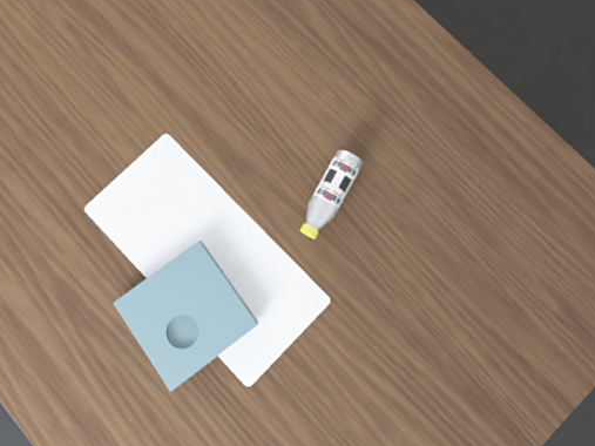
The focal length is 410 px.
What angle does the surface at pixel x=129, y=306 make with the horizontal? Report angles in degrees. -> 0°
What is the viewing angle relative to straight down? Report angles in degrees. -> 6°
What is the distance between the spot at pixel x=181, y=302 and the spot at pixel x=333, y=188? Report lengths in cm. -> 32.5 cm
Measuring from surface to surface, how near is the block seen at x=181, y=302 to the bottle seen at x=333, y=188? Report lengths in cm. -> 15.3 cm
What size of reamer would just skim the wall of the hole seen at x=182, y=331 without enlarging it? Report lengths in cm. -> 5.5 cm
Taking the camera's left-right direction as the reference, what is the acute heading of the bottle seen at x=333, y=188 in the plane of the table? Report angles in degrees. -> 61°
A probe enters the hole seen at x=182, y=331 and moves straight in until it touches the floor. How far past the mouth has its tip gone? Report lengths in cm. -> 0.6 cm
